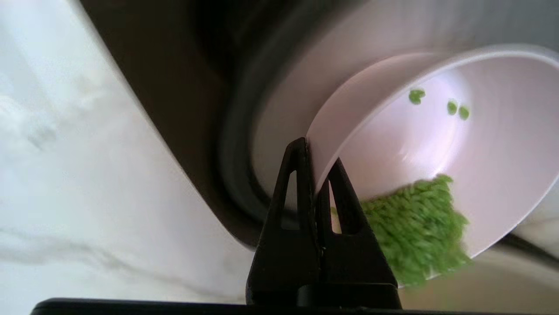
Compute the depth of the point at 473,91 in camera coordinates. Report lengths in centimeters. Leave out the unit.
15.1

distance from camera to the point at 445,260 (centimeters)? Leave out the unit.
17.0

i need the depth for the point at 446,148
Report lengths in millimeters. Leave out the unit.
180

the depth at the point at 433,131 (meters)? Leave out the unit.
0.174

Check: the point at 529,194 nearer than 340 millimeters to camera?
yep

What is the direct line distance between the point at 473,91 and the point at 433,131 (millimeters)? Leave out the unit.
31

